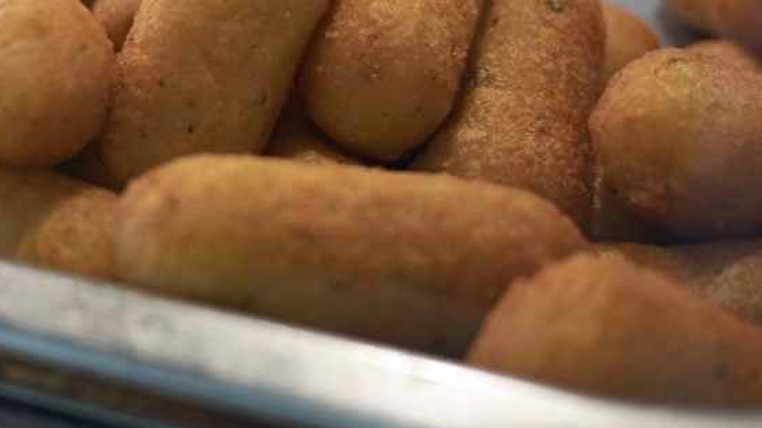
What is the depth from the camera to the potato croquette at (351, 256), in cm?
24.4
